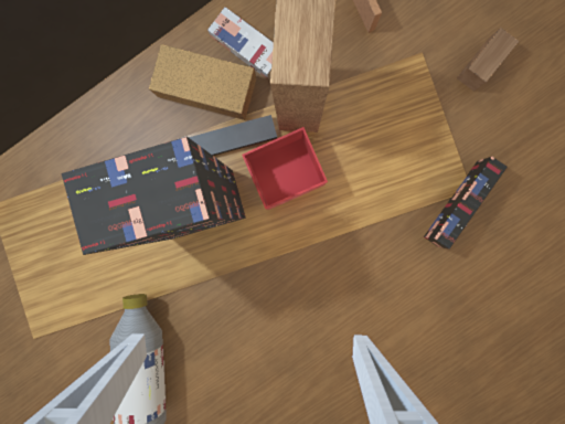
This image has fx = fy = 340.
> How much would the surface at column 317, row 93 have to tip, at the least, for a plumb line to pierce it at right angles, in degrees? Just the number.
90
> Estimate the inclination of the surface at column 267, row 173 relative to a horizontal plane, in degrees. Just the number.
0
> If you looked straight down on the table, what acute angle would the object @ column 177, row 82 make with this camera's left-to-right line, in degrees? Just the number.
15
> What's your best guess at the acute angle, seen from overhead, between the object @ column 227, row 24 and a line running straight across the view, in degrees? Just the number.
37
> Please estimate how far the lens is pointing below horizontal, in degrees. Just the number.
88
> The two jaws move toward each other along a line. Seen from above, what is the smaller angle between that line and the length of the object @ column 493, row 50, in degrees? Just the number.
52
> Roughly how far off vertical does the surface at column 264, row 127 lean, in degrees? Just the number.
90
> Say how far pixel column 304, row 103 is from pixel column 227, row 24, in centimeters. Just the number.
20
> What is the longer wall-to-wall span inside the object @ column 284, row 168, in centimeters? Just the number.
8
